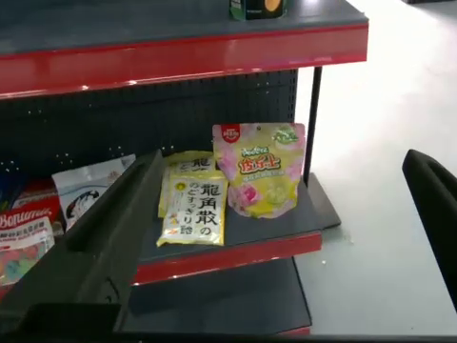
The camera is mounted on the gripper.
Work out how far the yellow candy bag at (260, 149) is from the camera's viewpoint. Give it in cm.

Roughly 58.6 cm.

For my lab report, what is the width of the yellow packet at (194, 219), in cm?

12.1 cm or so.

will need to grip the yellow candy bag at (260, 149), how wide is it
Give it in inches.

I'd put it at 6.2 in.

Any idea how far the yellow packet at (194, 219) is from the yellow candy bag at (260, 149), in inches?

I get 8.0 in.

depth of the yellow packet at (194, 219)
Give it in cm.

About 64.1 cm from the camera.

